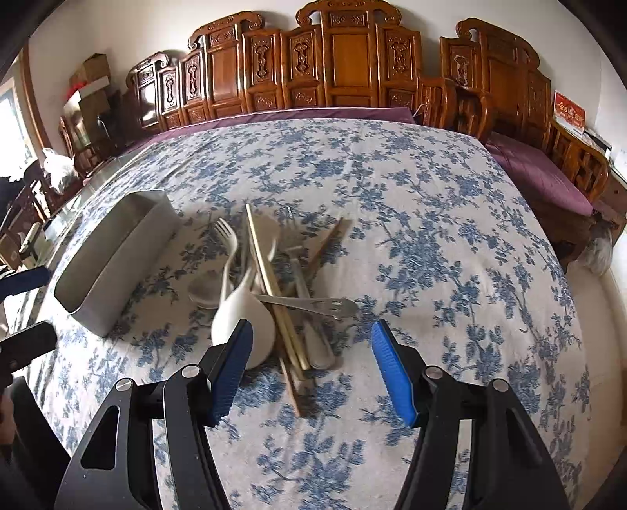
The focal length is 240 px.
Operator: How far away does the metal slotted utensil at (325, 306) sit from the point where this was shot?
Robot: 20.5 cm
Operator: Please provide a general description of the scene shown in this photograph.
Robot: A robotic or hand-held gripper with black jaws and blue pads is positioned over a table covered with a patterned cloth. A pile of assorted utensils, including forks, spoons and chopsticks, lies on the table beside an empty rectangular container. Carved wooden seating with purple cushions stands against the wall in the background.
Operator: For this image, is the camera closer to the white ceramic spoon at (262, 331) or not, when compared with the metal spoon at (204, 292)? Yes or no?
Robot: yes
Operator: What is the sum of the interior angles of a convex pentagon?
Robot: The interior angles of a convex pentagon sum to 540 degrees.
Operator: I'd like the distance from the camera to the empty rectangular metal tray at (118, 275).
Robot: 20.8 cm
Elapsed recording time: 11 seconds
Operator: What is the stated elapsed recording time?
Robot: 11 seconds
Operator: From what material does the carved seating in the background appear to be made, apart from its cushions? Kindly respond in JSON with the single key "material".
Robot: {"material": "wood"}
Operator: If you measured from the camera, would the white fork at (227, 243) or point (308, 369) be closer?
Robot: point (308, 369)
